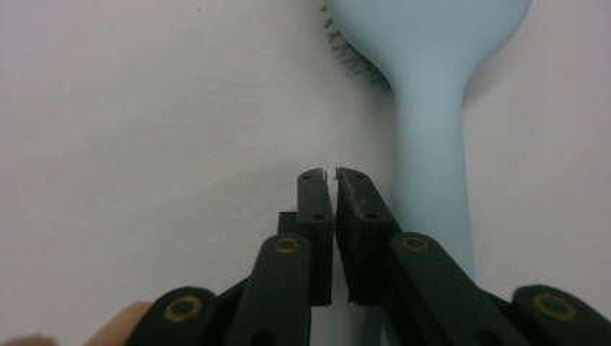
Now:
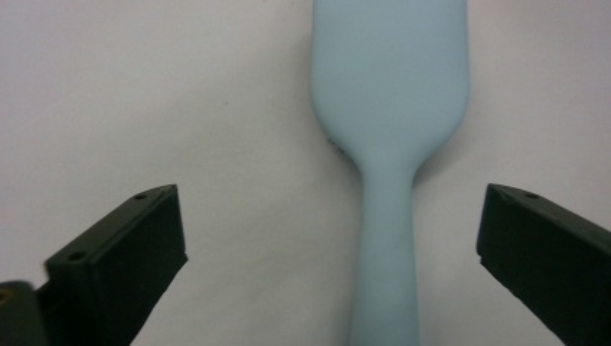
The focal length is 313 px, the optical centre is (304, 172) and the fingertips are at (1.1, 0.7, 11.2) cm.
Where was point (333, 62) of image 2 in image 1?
out of view
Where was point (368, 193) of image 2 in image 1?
[407, 114]
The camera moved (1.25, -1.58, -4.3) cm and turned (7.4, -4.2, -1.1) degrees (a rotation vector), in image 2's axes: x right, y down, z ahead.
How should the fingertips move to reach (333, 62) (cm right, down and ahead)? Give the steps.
Match in image 1: out of view, so can't triangulate
Depth by eye ≈ 14.7 cm
Right of the camera = (x - centre x) * depth / focal length = (333 - 304) * 14.7 / 313 = 1.4 cm
Down from the camera = (y - centre y) * depth / focal length = (62 - 172) * 14.7 / 313 = -5.2 cm
Offset = (right, down, depth) - fingertips = (1.4, -5.2, 14.7) - (1.1, 0.7, 11.2) = (0.3, -5.9, 3.5) cm
Between the fingers? no
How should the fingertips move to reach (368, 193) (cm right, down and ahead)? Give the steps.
Match in image 1: (407, 114)
Lens distortion: small
With the camera's turn undone = (407, 114) rotated by (-7.4, 4.2, 1.1) degrees = (432, 156)
Shift in x = 432 - 368 = 64 px
Pixels from centre = 432 - 304 = 128 px
Depth = (focal length * move right - pixels from centre * move ahead) / shift = (313 * 1.25 - 128 * (-4.3)) / 64 = (391.25 - (-550.4)) / 64 = 941.65 / 64 = 14.7 cm
Right of the camera = (x - centre x) * depth / focal length = (368 - 304) * 14.7 / 313 = 3.0 cm
Down from the camera = (y - centre y) * depth / focal length = (193 - 172) * 14.7 / 313 = 1.0 cm
Offset = (right, down, depth) - fingertips = (3.0, 1.0, 14.7) - (1.1, 0.7, 11.2) = (1.9, 0.3, 3.5) cm
Between the fingers? no
